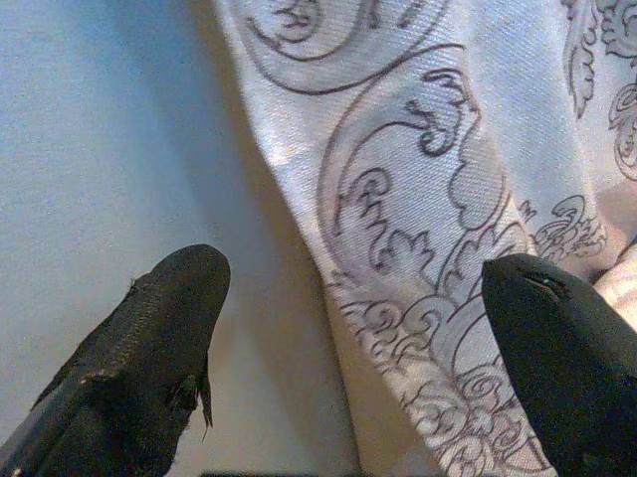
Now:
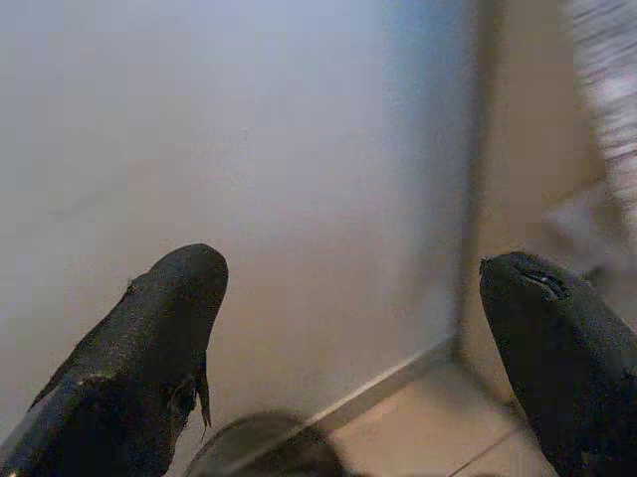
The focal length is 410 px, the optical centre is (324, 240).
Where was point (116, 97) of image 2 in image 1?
out of view
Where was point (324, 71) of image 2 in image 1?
hidden
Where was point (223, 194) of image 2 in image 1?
out of view
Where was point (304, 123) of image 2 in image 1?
hidden
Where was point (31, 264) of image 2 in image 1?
out of view
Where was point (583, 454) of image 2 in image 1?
on the gripper
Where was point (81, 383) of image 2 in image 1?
on the gripper
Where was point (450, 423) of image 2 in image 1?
out of view
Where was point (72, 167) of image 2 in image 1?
out of view
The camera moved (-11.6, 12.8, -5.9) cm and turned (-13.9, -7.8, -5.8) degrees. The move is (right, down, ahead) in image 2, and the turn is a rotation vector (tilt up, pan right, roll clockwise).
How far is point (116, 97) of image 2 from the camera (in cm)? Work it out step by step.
Same point in image 1: out of view, so can't triangulate
Depth ≈ 31.0 cm
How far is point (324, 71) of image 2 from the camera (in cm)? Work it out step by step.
Same point in image 1: hidden, so can't triangulate
Depth ≈ 37.2 cm
